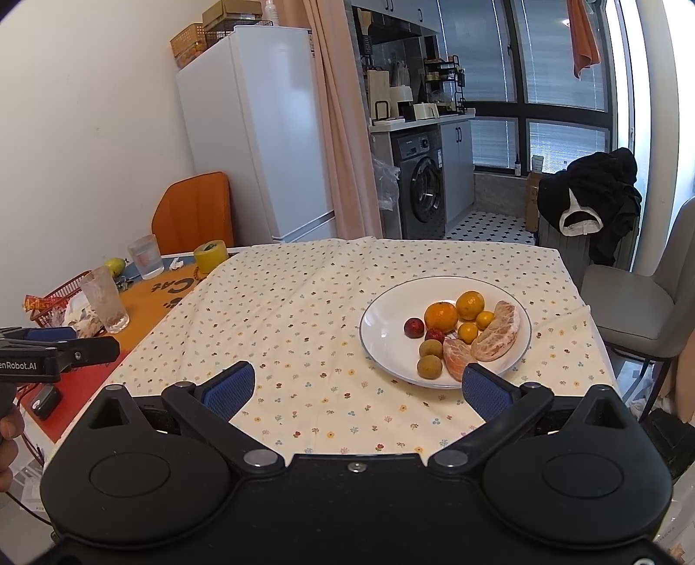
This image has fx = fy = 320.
Input: I need to know if the surface at (x=453, y=191) is closer than 400 cm to the camera.
Output: Yep.
Input: Under 50 cm from the camera, the surface at (x=315, y=93)?
Output: Nope.
Input: Tell me: the surface at (x=187, y=288) or the surface at (x=271, y=391), which is nearer the camera?
Output: surface at (x=271, y=391)
Input: Pick the farther one: the surface at (x=423, y=254) or the surface at (x=195, y=95).
Output: surface at (x=195, y=95)
